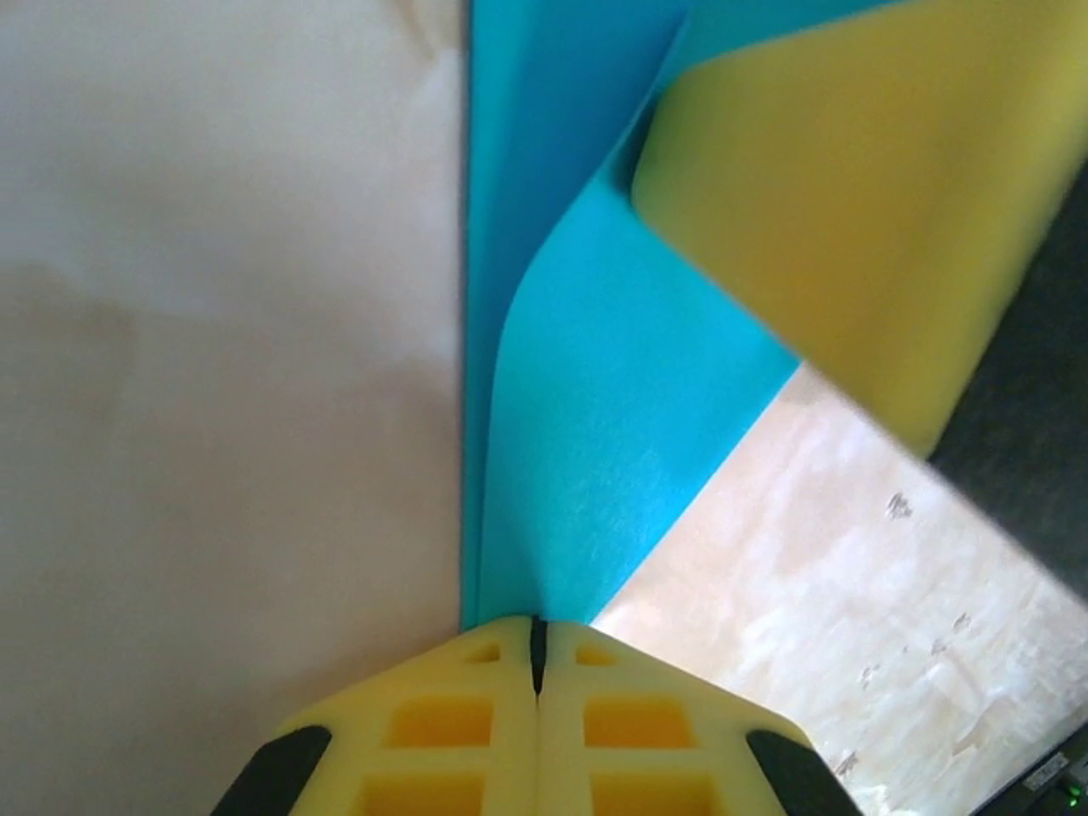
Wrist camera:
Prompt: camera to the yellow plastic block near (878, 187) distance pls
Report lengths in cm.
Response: 5.0cm

